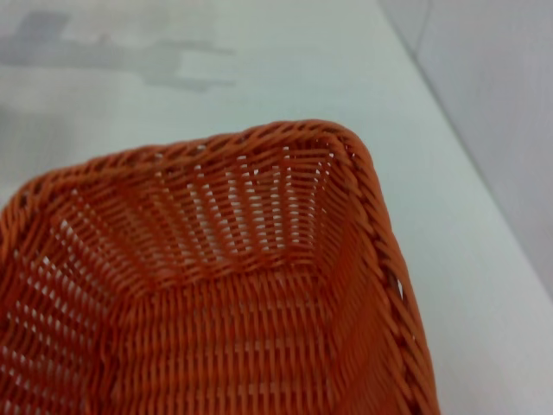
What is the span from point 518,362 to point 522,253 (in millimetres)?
105

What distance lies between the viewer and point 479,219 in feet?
1.505

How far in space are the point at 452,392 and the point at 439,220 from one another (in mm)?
156

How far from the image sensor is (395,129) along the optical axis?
537mm

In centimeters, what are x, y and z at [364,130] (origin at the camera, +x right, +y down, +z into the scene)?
(8.3, -7.9, 53.0)

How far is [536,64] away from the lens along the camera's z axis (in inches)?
16.15

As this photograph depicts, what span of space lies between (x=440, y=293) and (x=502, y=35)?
0.760 feet

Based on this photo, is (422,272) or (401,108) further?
(401,108)

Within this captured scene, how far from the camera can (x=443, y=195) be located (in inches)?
18.68

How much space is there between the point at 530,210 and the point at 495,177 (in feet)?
0.187

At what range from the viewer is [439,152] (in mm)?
518

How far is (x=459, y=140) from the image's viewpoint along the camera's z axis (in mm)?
534

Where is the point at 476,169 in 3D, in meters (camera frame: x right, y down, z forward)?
(0.185, -0.038, 0.503)

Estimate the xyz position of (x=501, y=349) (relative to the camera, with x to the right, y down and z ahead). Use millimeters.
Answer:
(153, 98, 369)

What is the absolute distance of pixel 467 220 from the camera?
1.494 feet

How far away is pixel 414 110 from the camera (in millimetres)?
565

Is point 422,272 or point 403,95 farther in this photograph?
point 403,95

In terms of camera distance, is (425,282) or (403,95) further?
(403,95)

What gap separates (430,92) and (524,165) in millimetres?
188

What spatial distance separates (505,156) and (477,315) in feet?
0.493

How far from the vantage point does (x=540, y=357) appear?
368mm
